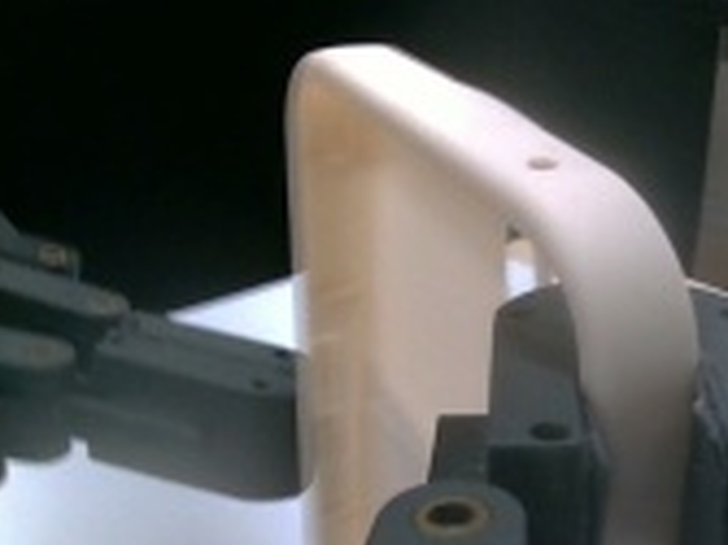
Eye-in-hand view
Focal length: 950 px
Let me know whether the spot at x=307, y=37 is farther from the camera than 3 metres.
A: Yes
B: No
B
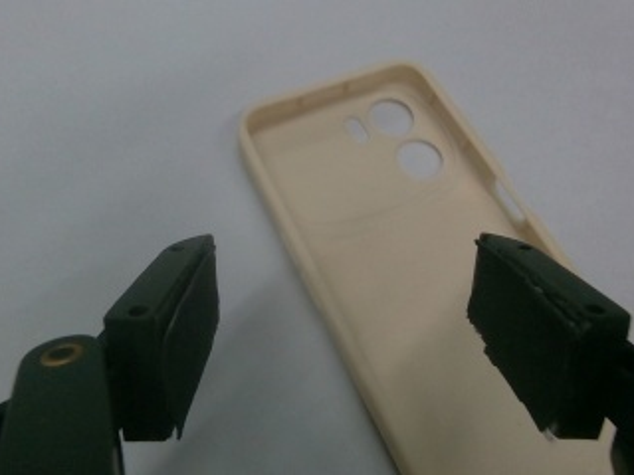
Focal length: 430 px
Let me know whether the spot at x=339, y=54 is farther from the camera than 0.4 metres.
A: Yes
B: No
B
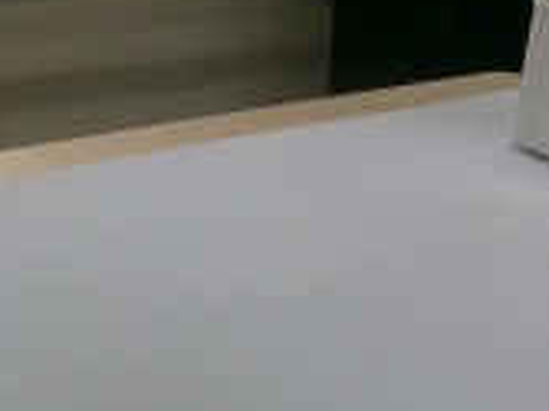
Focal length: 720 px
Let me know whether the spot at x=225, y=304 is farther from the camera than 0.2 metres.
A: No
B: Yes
B
